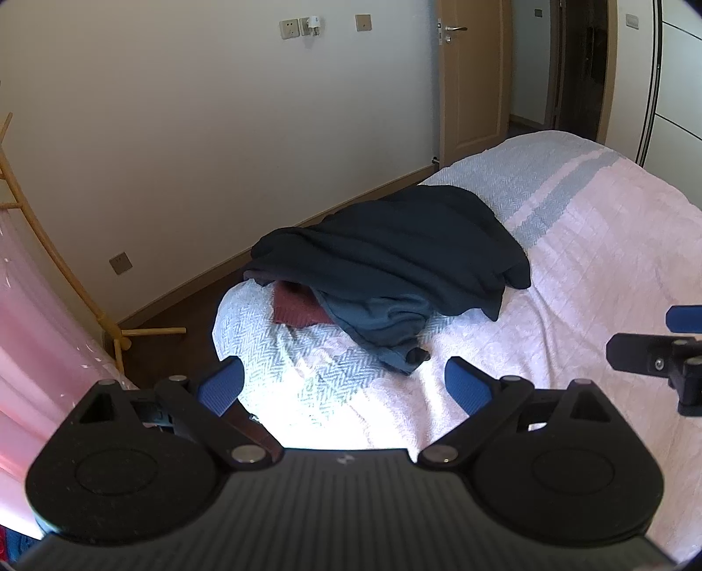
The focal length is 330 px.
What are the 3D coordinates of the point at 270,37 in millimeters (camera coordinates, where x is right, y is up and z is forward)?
(-318, 995, 1006)

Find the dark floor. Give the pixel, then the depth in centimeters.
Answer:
(176, 308), 136.0 centimeters

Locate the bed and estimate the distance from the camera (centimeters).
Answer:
[592,264], 57.2 centimeters

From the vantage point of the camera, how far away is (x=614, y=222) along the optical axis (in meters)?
0.615

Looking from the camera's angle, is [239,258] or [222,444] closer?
[222,444]

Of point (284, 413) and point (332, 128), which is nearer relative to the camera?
point (284, 413)

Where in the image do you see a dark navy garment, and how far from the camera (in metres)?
(395, 255), 0.492 metres

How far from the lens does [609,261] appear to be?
1.850ft

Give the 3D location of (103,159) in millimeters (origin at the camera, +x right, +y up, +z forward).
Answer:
(-912, 469, 891)

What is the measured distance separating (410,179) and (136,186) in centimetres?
148.4

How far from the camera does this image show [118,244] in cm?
109.6

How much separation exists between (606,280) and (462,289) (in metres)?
0.382

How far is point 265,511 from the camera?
0.147 feet

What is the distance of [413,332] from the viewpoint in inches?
17.82

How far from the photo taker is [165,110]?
950 millimetres

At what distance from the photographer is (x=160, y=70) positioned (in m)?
0.847

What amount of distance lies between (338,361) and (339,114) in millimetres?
1321

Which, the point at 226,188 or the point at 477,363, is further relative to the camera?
the point at 226,188

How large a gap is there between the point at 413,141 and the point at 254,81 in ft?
3.293

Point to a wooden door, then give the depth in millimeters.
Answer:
(474,79), 1639 millimeters

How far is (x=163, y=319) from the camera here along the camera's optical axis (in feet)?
4.300

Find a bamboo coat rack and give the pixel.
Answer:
(58, 261)
